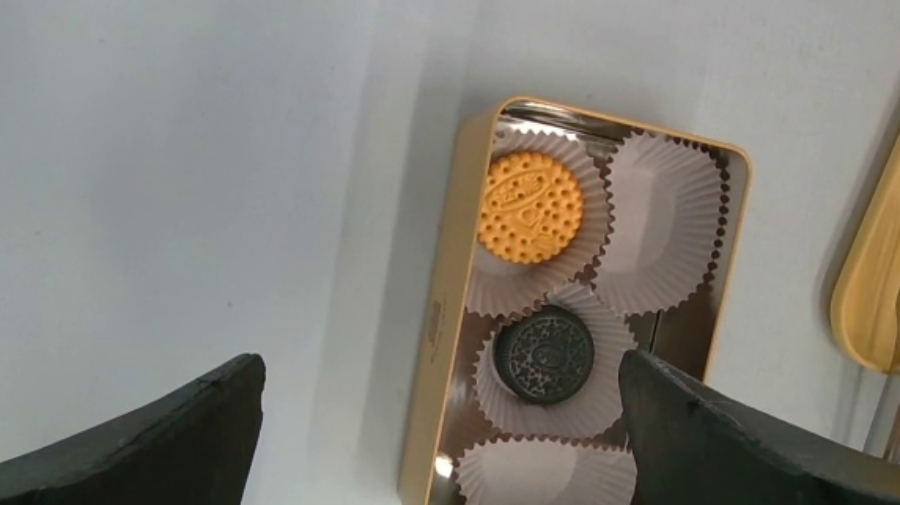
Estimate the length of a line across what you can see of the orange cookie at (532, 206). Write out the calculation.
Real size ≈ 4.7 cm
Opposite edges: (523, 263), (542, 154)
Size in pixels = √((542 - 523)² + (263 - 154)²) = 111 px
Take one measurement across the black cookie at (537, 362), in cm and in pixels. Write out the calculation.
Real size ≈ 4.5 cm
Opposite edges: (503, 380), (590, 336)
Size in pixels = √((590 - 503)² + (380 - 336)²) = 97 px
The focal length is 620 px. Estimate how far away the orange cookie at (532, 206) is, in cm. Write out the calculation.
Depth = focal length × real size / size in pixels = 620 × 4.7 / 111 = 26.3 cm
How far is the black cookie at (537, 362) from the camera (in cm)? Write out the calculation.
Depth = focal length × real size / size in pixels = 620 × 4.5 / 97 = 28.8 cm
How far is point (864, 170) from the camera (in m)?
0.322
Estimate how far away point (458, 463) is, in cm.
27.5
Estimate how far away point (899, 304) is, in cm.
33.8
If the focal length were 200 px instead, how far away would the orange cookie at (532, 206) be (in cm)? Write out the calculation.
Depth = focal length × real size / size in pixels = 200 × 4.7 / 111 = 8.5 cm
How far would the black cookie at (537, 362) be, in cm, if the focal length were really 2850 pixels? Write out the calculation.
Depth = focal length × real size / size in pixels = 2850 × 4.5 / 97 = 132.2 cm
